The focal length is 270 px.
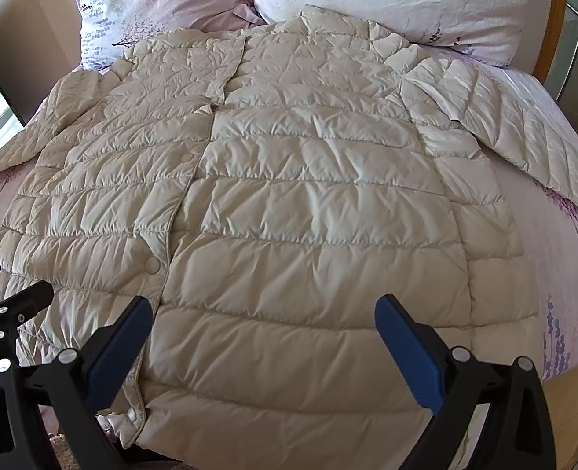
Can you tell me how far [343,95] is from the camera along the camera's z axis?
0.229 m

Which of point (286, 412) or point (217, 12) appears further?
point (217, 12)

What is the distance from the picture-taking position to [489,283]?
0.137m

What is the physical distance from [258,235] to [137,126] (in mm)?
185

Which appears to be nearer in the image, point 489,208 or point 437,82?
point 489,208

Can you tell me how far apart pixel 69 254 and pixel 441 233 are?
0.266 meters

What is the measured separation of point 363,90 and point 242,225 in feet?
0.646

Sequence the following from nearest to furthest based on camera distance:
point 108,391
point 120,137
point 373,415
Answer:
1. point 108,391
2. point 373,415
3. point 120,137

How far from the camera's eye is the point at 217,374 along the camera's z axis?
11.4 centimetres

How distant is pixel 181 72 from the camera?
294 millimetres

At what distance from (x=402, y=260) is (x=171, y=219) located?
5.49 inches

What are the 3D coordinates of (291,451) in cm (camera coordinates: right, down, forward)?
(0.4, 9.9, 9.5)

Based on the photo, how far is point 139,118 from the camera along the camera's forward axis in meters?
0.237

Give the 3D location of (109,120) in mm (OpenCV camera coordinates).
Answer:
(-207, -133, 245)

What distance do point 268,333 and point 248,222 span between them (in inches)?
2.62

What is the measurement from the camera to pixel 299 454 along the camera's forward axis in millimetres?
94

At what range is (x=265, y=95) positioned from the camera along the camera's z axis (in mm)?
228

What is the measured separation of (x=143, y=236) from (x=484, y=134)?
292 mm

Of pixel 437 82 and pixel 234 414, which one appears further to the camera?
pixel 437 82

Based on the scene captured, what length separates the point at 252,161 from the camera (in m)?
0.183

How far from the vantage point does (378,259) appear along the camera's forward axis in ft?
0.467

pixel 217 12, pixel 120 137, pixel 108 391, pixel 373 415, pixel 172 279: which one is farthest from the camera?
pixel 217 12

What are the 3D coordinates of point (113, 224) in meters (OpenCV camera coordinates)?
(-0.126, -0.007, 0.166)
